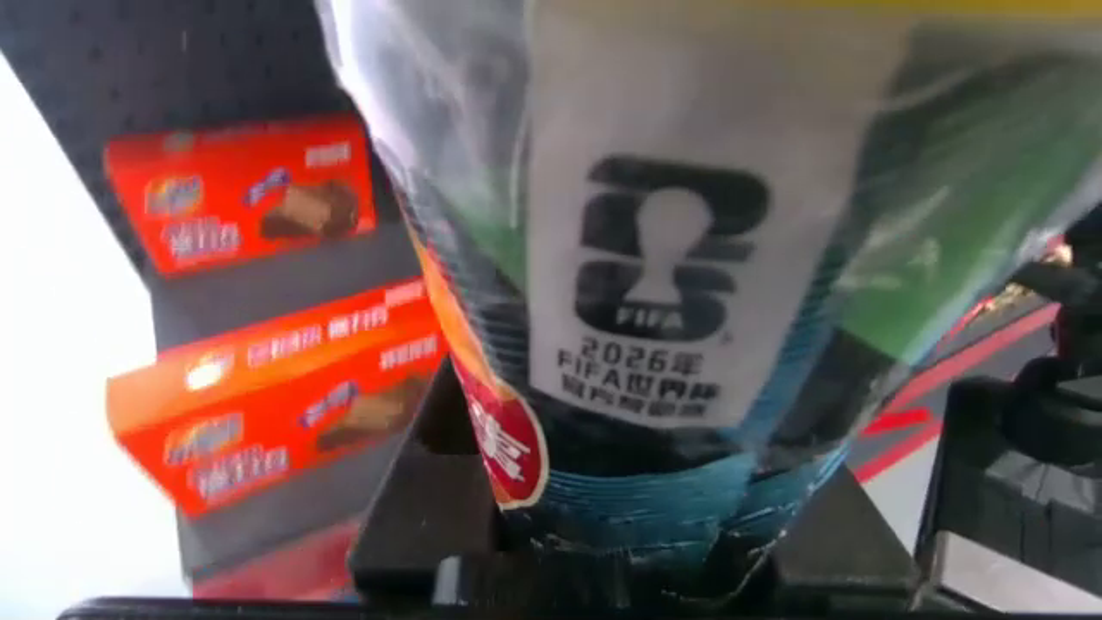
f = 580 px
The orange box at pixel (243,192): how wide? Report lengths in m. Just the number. 0.095
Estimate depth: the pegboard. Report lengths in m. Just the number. 0.343
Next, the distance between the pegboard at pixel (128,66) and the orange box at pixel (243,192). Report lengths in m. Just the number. 0.092
